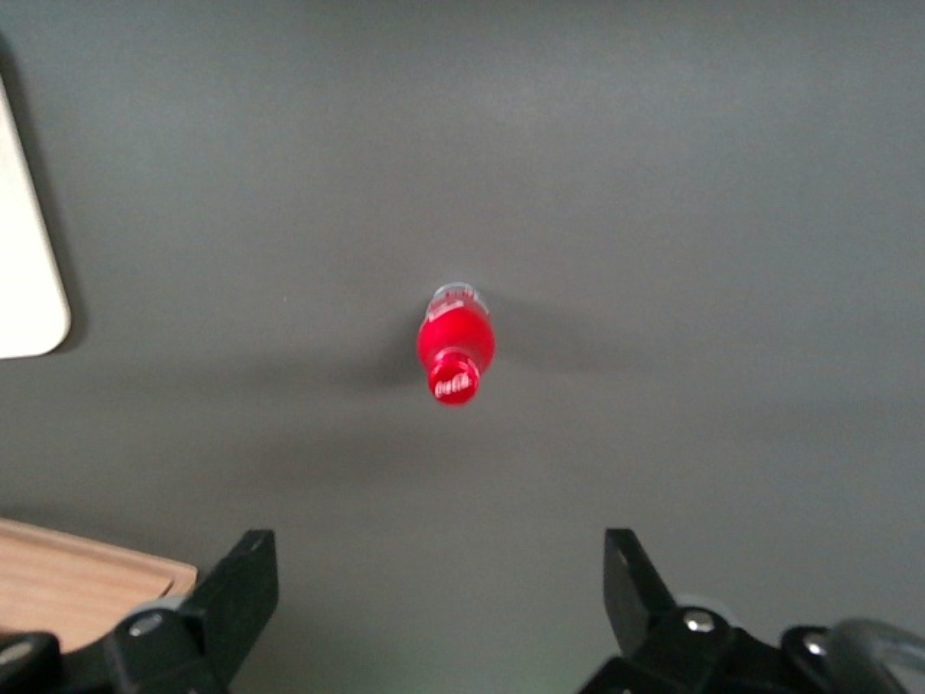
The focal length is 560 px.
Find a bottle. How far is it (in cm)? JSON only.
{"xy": [457, 336], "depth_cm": 32.7}
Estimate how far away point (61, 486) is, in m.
0.508
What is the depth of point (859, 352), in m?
0.489
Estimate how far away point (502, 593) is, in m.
0.544
